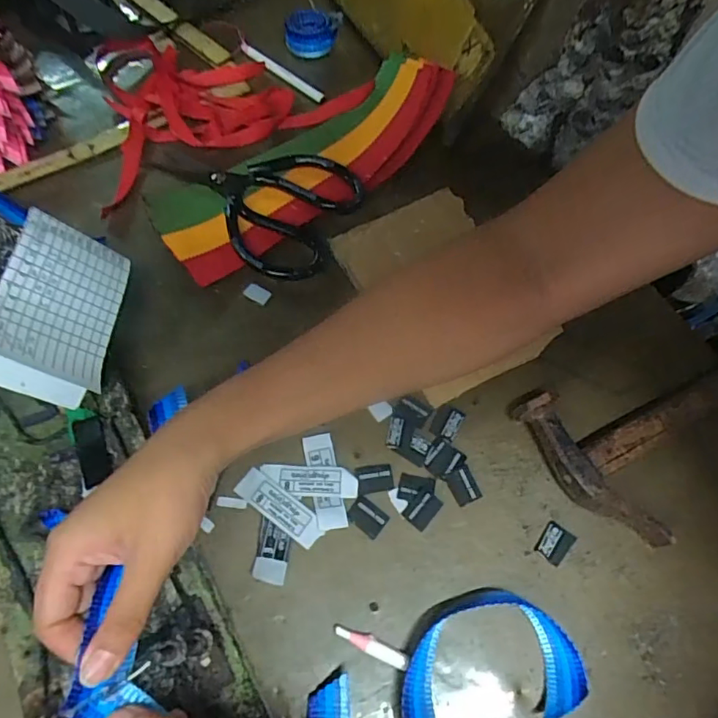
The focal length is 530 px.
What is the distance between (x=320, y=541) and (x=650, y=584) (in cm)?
21.6

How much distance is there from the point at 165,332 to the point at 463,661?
0.982 ft

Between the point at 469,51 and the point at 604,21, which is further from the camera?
the point at 469,51

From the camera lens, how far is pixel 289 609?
1.054 feet

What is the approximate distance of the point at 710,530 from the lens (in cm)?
36.3

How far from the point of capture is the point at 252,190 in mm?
456

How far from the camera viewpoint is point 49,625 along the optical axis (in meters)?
0.246

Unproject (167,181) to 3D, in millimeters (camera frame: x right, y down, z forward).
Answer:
(-165, -153, 454)

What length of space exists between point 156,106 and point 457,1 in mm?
304

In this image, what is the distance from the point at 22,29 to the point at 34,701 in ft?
2.079

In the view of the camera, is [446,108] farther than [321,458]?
Yes

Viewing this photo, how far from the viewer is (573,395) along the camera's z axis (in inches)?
15.80

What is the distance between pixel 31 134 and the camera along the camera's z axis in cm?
46.0

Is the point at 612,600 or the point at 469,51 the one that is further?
the point at 469,51

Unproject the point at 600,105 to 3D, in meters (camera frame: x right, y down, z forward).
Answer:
(0.211, -0.221, 0.461)

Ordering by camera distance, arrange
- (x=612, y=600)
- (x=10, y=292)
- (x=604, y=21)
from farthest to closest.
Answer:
1. (x=604, y=21)
2. (x=612, y=600)
3. (x=10, y=292)

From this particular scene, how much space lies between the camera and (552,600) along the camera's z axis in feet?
1.100

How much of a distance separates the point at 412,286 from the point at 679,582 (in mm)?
263

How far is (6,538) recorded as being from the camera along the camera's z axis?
1.029 feet

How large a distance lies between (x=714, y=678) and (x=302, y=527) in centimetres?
26.8

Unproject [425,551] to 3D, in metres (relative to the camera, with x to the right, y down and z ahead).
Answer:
(0.043, 0.125, 0.343)

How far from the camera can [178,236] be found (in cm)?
41.5

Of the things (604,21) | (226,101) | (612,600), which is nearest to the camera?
(612,600)
